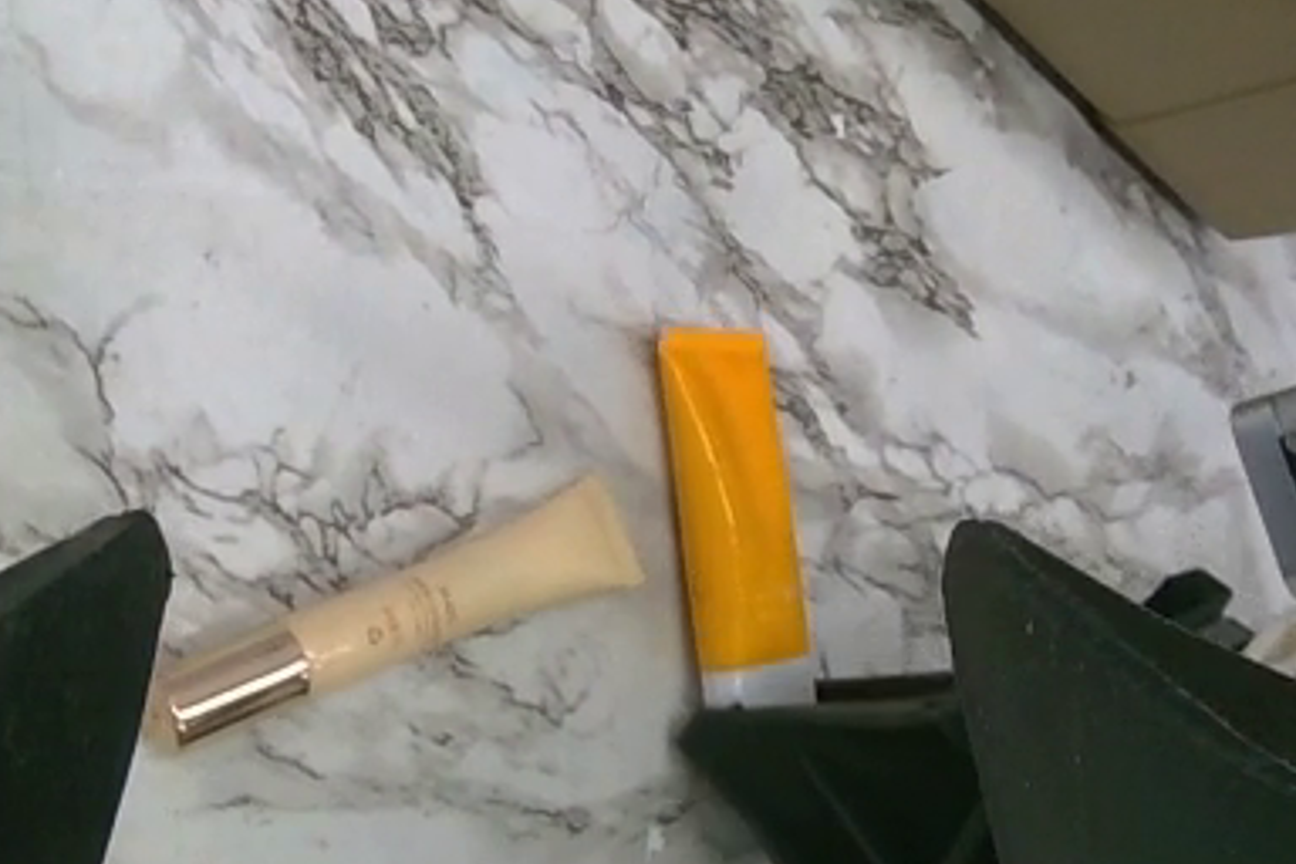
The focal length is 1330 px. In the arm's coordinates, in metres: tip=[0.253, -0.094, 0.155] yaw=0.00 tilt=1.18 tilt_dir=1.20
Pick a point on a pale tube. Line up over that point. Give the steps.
Pale tube: pixel (410, 619)
Spot straight below the gripper: (95, 576)
Error right in the picture ~ 0.061 m
Error up in the picture ~ -0.009 m
Picture right, in the arm's axes = (cos(yaw), sin(yaw)) = (cos(0.00), sin(0.00)) = (1.000, 0.000)
Picture up, in the arm's axes = (-sin(yaw), cos(yaw)) = (0.000, 1.000)
Move = error right * picture right + error up * picture up = 0.061 * (1.000, 0.000) + (-0.009) * (0.000, 1.000) = (0.061, -0.009) m
New position = tip + move = (0.253, -0.094) + (0.061, -0.009) = (0.314, -0.103) m
Distance to move = sqrt(0.061**2 + (-0.009)**2) = 0.062 m
Lined up before the move (within 0.02 m)? 0.062 >= 0.02, so no
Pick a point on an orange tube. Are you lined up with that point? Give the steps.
Orange tube: pixel (730, 541)
Spot straight below the gripper: (95, 576)
Error right in the picture ~ 0.159 m
Error up in the picture ~ 0.010 m
Picture right, in the arm's axes = (cos(yaw), sin(yaw)) = (cos(0.00), sin(0.00)) = (1.000, 0.000)
Picture up, in the arm's axes = (-sin(yaw), cos(yaw)) = (0.000, 1.000)
Move = error right * picture right + error up * picture up = 0.159 * (1.000, 0.000) + 0.010 * (0.000, 1.000) = (0.159, 0.010) m
New position = tip + move = (0.253, -0.094) + (0.159, 0.010) = (0.412, -0.084) m
Distance to move = sqrt(0.159**2 + 0.010**2) = 0.159 m
Lined up (within 0.02 m)? 0.159 >= 0.02, so no
